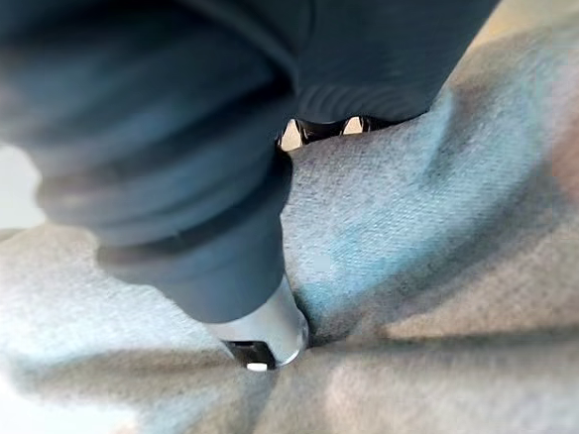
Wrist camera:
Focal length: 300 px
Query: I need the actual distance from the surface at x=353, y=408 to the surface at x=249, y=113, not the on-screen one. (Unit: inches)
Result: 3.0 inches.
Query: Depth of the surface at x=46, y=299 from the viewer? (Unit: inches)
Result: 3.2 inches.
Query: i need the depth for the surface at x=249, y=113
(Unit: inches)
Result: 2.1 inches.
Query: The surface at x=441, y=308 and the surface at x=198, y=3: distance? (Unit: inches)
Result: 3.4 inches.
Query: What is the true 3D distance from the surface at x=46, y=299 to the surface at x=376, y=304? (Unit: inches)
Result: 3.7 inches.
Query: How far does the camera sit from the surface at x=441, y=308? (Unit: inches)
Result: 3.2 inches.
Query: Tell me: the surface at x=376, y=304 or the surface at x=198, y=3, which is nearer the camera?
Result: The surface at x=198, y=3.
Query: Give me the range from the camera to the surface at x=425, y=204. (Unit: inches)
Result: 3.3 inches.
